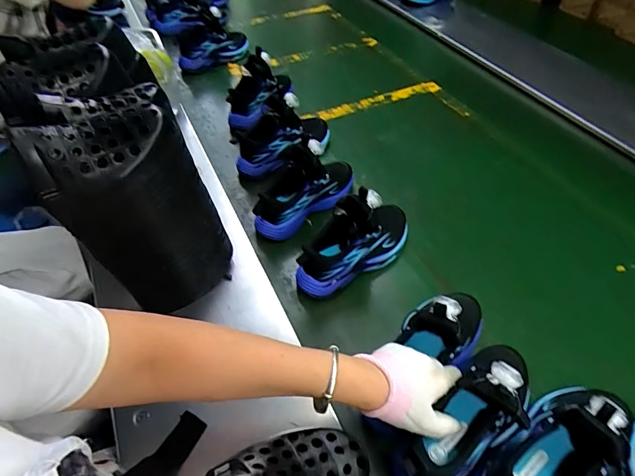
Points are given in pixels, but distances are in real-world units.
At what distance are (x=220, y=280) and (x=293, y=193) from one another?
0.193 m

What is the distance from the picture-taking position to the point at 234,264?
61.9 centimetres

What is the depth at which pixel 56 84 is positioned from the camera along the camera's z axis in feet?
1.628

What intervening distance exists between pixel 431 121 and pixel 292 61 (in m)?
0.430

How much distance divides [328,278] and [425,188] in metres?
0.314

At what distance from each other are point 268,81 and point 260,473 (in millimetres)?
771

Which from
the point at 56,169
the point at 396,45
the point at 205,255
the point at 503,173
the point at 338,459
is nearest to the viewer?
the point at 338,459

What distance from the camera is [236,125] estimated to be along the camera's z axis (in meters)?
0.851

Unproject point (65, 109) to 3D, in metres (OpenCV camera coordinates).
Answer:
(-0.262, -0.134, 0.419)

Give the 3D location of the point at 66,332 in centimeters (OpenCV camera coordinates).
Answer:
(-16.4, 6.2, 26.3)

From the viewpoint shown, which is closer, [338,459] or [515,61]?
[338,459]

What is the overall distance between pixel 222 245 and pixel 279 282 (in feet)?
0.365

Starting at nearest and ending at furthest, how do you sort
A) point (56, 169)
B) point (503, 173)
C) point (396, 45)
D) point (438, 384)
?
point (56, 169) < point (438, 384) < point (503, 173) < point (396, 45)

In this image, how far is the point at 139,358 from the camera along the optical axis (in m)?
0.323

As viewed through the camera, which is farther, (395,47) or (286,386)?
(395,47)

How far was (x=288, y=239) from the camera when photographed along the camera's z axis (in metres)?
0.673

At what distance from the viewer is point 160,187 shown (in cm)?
42.3

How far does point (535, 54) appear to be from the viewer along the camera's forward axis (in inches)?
53.29

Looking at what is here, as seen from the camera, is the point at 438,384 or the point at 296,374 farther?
the point at 438,384

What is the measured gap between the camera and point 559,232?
0.823m

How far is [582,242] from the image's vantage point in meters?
0.820

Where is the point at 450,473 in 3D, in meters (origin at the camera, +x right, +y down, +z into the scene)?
(0.131, 0.232, 0.398)

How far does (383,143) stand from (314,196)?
0.250 m
